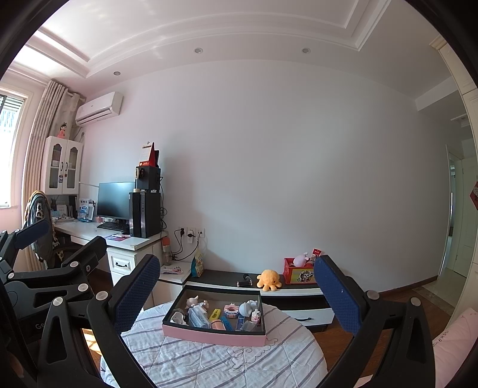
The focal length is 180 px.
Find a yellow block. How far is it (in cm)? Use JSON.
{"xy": [214, 314], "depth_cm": 52.1}
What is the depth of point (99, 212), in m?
1.574
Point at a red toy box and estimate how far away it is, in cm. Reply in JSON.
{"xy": [298, 271], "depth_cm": 135.8}
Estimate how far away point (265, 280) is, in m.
1.312
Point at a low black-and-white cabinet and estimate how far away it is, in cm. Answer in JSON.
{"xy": [226, 278], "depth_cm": 146.4}
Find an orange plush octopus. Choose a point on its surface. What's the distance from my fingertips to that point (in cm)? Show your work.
Where the fingertips would meet: pixel (236, 255), depth ≈ 12.9 cm
Orange plush octopus: pixel (269, 280), depth ≈ 130.0 cm
Forward = object depth - fingertip depth = 130.0 - 12.9 = 117.1 cm
Right of the fingertips ≈ 25.9 cm
Down from the fingertips ≈ 53.7 cm
Total distance = √(forward² + right² + down²) = √(117.1² + 25.9² + 53.7²) = 131.4 cm
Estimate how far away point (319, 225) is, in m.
1.538
